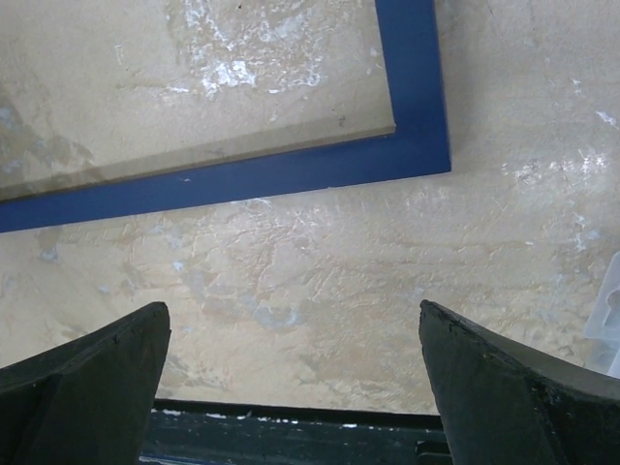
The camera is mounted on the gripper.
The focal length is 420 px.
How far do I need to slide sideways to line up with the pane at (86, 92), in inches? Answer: Best guess: 4.7 inches left.
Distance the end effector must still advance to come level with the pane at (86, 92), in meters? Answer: The pane at (86, 92): 0.142 meters.
